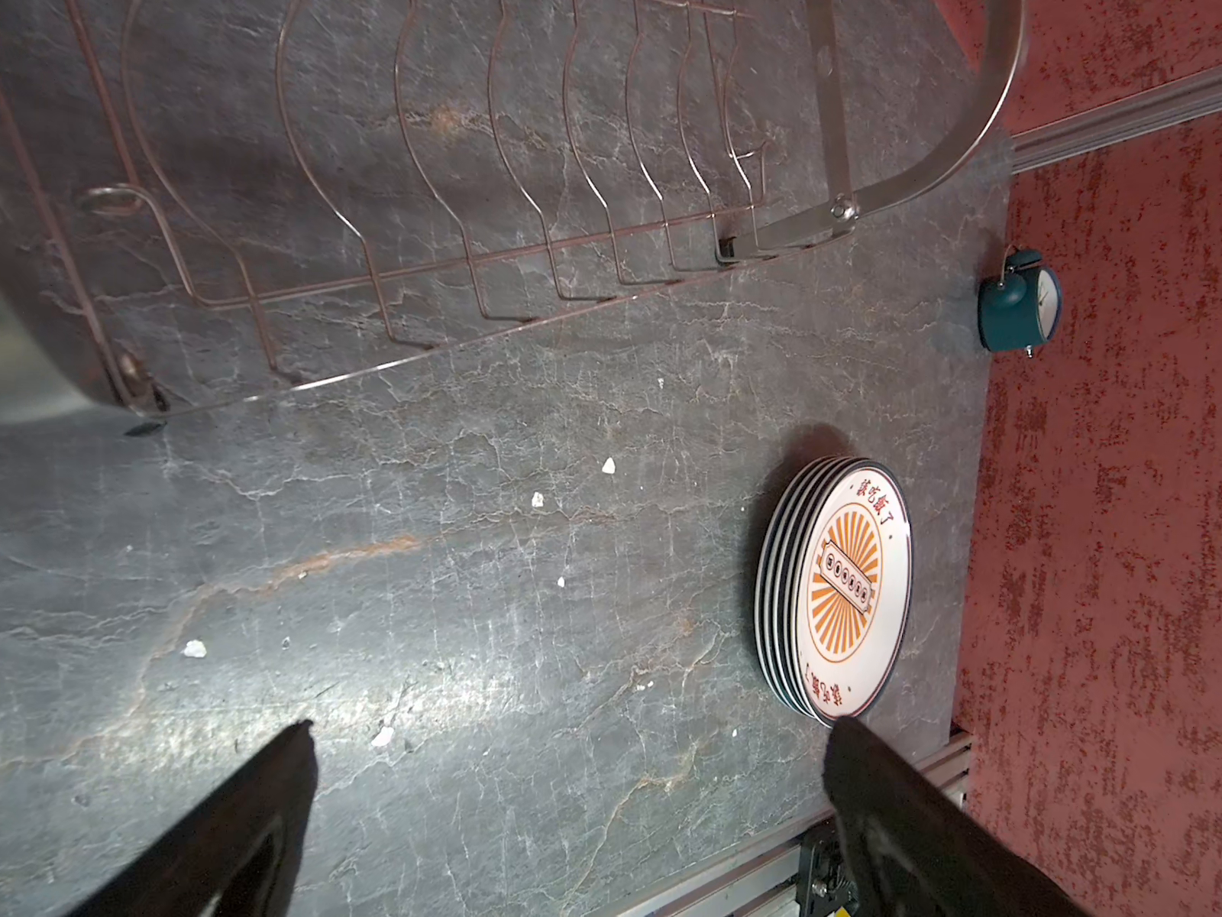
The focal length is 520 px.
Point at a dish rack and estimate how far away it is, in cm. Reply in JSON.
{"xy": [655, 234], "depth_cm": 29.5}
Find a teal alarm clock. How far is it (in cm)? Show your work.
Pixel: (1022, 294)
Opposite edges: (978, 302), (1061, 302)
Size in the image = 1061 - 978 = 83 px
True size ~ 9.8 cm
Distance from the camera = focal length * true size / size in the image = 520 * 9.8 / 83 = 61.4 cm
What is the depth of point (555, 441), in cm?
26.0
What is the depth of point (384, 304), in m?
0.208
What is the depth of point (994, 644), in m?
0.664
